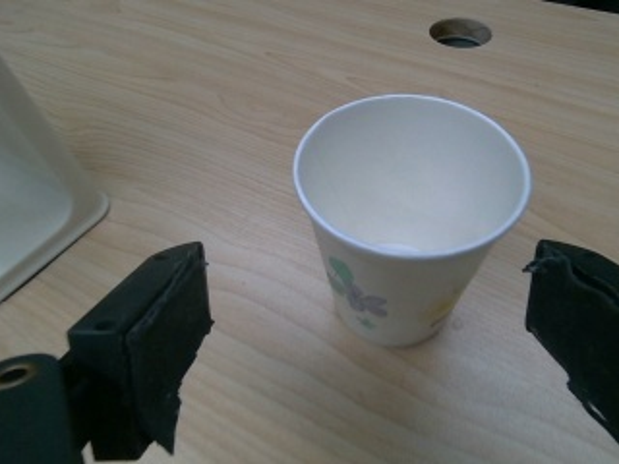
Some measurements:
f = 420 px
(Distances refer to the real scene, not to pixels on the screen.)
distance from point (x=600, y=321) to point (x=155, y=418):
7.8cm
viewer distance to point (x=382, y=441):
15.5cm
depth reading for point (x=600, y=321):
7.1cm
